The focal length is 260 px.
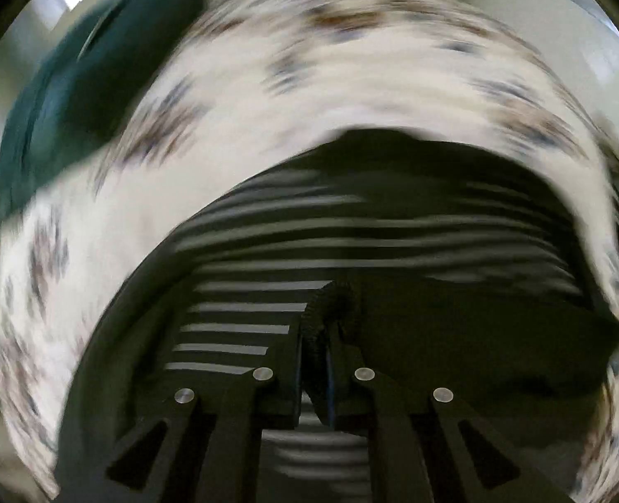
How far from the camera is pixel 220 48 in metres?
0.319

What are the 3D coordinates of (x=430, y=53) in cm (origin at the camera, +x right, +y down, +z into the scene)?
(8.9, -14.9, 13.2)

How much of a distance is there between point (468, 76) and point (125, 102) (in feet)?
1.545

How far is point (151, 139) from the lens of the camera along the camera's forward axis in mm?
264

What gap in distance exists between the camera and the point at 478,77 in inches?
4.87

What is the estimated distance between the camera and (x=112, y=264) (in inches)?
8.22

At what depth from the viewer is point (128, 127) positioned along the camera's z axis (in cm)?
28.9

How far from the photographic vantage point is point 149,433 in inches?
1.79

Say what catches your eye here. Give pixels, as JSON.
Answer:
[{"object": "dark striped shirt", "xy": [355, 234]}]

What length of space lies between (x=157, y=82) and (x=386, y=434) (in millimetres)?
534

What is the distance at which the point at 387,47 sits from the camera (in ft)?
0.447

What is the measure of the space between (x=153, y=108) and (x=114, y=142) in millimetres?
81

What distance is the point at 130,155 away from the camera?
26.3cm

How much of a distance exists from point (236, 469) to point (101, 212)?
330 mm

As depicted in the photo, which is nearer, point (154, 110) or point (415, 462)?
point (415, 462)

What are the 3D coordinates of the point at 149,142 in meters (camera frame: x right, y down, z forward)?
(-0.207, -0.142, 0.262)
